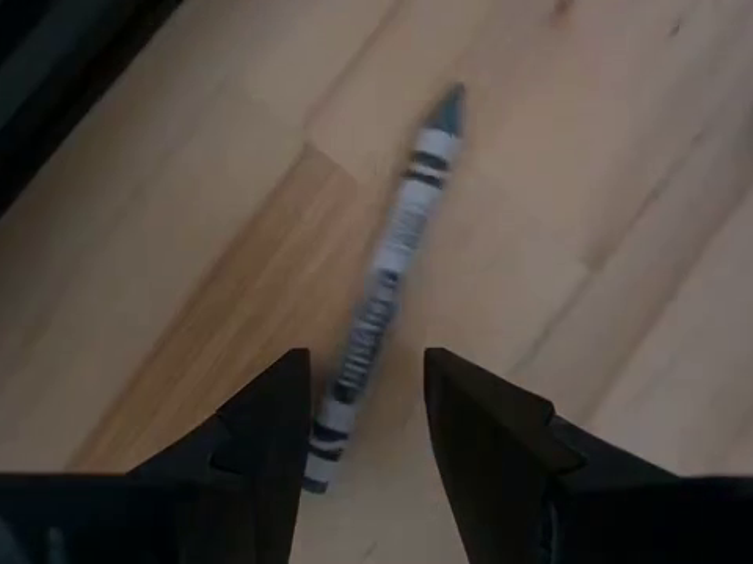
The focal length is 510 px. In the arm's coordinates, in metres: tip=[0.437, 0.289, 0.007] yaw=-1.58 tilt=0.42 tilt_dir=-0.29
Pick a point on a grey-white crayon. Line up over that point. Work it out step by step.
Grey-white crayon: at (391, 270)
Going straight down, the gripper lands at: (376, 375)
Error right in the image ≈ 0.002 m
Error up in the image ≈ 0.022 m
Image right, in the arm's axes = (cos(yaw), sin(yaw)) = (cos(-1.58), sin(-1.58)) = (-0.009, -1.000)
Image up, in the arm's axes = (-sin(yaw), cos(yaw)) = (1.000, -0.009)
Move = error right × image right + error up × image up = 0.002 × (-0.009, -1.000) + 0.022 × (1.000, -0.009) = (0.022, -0.002) m
New position = tip + move = (0.437, 0.289) + (0.022, -0.002) = (0.459, 0.287) m
Distance to move = √(0.022² + (-0.002)²) = 0.022 m
Lined up before the move (within 0.02 m)? 0.022 ≥ 0.02, so no
